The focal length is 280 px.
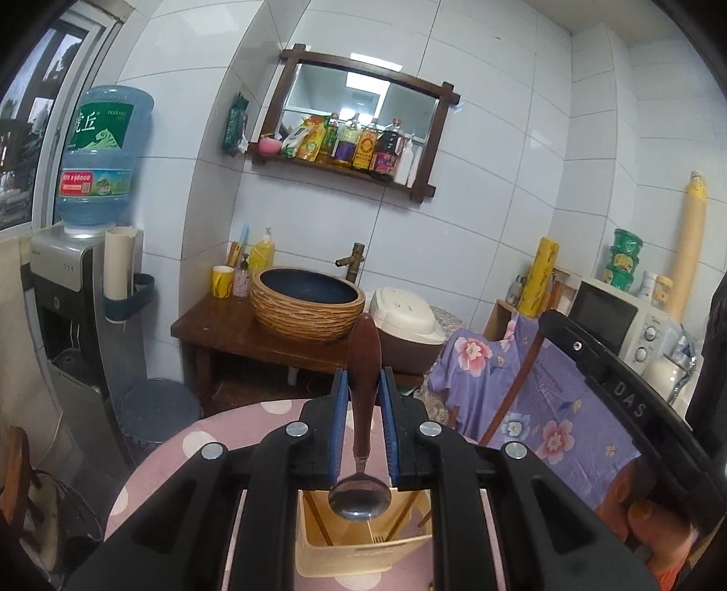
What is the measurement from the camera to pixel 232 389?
0.890 m

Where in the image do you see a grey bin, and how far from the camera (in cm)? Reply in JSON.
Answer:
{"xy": [156, 409], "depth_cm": 65.1}

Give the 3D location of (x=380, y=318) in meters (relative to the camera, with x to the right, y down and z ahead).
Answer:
(0.043, 0.038, 0.766)

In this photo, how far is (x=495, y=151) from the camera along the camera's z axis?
103.5cm

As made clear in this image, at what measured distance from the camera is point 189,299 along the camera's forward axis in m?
0.797

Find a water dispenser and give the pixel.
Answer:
[86,282]

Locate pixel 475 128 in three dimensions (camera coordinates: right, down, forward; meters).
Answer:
(0.497, -0.789, 0.992)

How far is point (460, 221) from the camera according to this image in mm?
1141

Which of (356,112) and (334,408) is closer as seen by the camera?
(334,408)

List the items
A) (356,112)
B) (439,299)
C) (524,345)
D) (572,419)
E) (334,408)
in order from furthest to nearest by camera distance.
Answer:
(439,299), (524,345), (356,112), (572,419), (334,408)

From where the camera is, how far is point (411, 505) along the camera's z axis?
25.8 cm

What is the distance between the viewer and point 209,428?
1.386 feet

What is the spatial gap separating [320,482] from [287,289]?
0.963m

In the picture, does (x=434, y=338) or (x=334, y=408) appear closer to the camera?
(x=334, y=408)

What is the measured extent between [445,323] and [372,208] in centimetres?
54.1

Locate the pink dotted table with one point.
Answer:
(197, 442)

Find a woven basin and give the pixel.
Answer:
(307,302)

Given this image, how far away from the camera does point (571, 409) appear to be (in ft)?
2.212

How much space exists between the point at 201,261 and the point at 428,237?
907mm

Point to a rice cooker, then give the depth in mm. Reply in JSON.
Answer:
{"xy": [404, 318], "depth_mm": 737}

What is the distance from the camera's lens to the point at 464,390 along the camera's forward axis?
2.635 feet

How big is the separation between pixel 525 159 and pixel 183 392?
5.711 ft

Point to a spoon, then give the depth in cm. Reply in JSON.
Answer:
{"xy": [361, 498], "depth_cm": 8.8}
